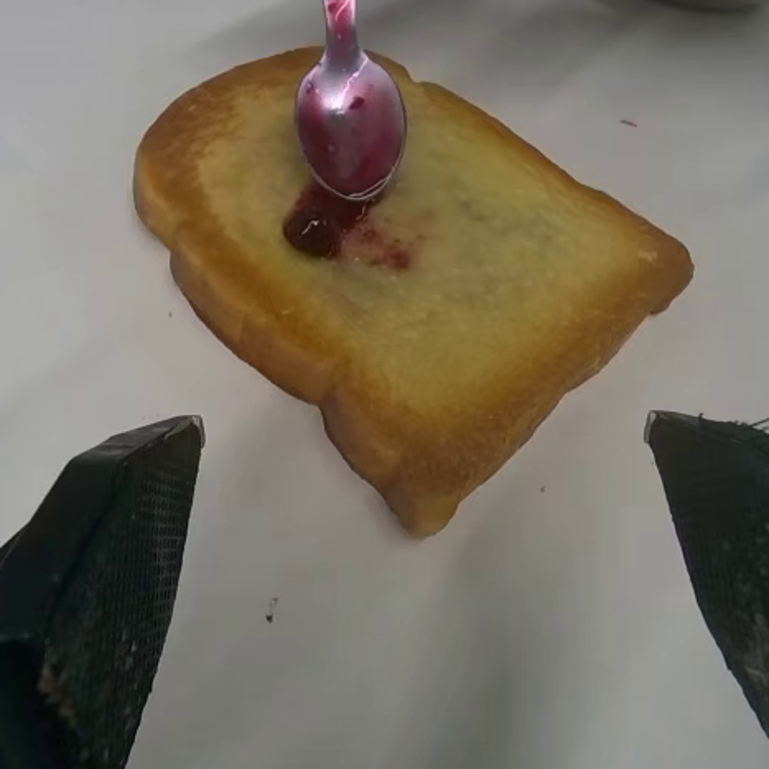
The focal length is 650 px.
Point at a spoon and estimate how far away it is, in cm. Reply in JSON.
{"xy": [349, 101], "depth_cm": 14.9}
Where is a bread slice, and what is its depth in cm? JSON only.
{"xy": [433, 361], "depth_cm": 14.2}
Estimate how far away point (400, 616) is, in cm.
13.5
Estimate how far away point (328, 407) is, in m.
0.145
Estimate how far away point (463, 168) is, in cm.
17.9
